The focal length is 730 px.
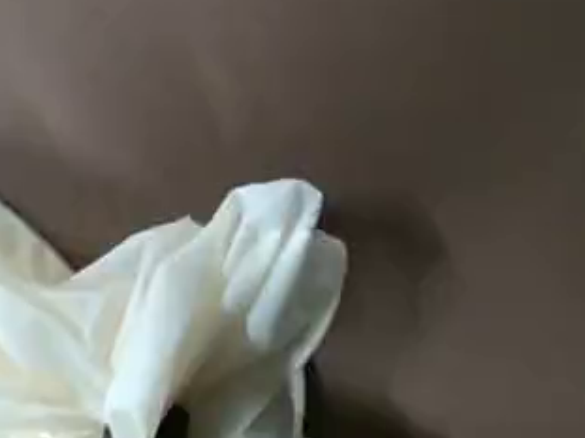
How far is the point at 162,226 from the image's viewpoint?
0.532ft

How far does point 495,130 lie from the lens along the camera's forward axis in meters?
0.184

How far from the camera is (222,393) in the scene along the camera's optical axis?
0.150 metres

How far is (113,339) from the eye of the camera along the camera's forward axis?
0.152 metres

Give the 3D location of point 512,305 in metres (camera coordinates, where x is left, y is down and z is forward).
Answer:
(-0.053, 0.021, 0.189)

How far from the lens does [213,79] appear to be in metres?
0.169

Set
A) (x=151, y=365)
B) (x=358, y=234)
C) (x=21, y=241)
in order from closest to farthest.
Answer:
(x=151, y=365) → (x=21, y=241) → (x=358, y=234)

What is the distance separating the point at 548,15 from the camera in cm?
18.5

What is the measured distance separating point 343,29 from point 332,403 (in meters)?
0.090

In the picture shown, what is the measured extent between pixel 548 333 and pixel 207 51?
0.109m

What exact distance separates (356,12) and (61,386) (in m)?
0.109

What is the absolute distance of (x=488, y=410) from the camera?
0.189 meters

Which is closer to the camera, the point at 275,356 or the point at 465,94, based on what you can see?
the point at 275,356

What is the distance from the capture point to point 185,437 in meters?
0.136

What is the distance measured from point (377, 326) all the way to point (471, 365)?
0.085 ft

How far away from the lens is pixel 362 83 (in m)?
0.177

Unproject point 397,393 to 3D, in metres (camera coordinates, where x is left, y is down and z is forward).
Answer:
(-0.025, 0.042, 0.184)

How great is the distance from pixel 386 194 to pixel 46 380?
89 mm

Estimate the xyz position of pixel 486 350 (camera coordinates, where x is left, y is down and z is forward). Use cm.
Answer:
(-4.7, 3.2, 18.8)

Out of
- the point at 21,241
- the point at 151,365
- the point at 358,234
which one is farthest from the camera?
the point at 358,234

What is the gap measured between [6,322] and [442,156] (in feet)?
0.356

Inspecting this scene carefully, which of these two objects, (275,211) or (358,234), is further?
(358,234)

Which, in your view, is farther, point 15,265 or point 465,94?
point 465,94
